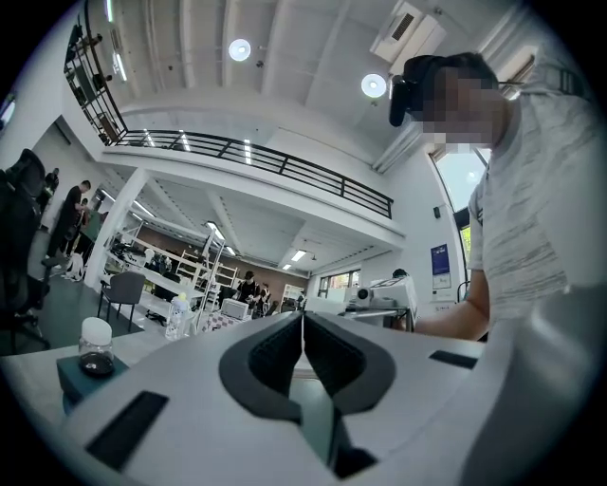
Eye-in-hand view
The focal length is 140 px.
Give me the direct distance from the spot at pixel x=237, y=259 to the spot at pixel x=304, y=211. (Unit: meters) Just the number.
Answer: 4.83
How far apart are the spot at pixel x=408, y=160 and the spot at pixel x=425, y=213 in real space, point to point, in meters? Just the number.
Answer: 1.68
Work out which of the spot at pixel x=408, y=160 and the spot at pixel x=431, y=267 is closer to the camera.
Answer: spot at pixel x=431, y=267
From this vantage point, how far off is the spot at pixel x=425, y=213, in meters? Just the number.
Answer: 2.21
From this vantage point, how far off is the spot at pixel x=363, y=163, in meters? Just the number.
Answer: 3.51
